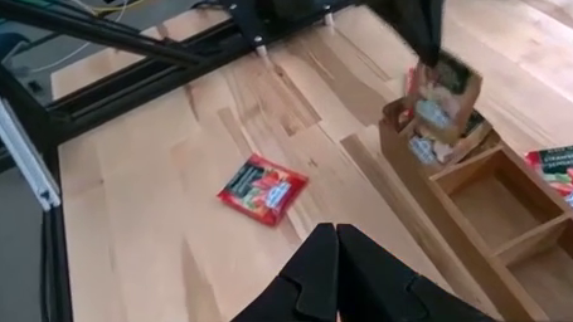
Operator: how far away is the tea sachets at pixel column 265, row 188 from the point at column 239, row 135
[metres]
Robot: 0.094 m
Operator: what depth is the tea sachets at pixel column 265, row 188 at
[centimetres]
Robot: 43.1 cm
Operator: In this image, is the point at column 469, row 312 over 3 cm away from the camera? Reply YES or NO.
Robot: YES
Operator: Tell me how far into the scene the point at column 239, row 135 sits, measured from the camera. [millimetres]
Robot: 495 mm
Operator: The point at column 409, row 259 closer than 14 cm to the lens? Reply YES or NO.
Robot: NO
